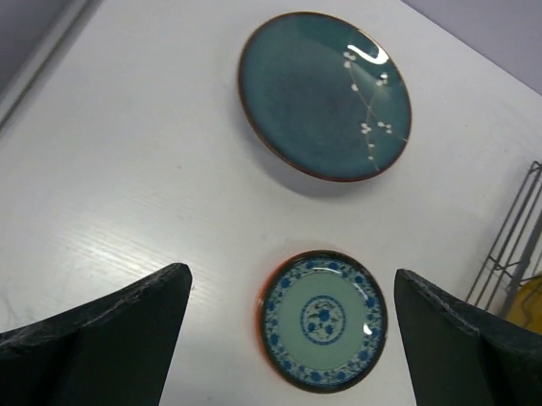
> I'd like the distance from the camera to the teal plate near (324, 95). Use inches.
17.6 inches.
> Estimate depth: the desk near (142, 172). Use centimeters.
38.6 centimeters.
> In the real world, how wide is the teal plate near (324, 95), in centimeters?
21.1 centimeters.
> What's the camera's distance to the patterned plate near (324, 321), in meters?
0.416 meters.
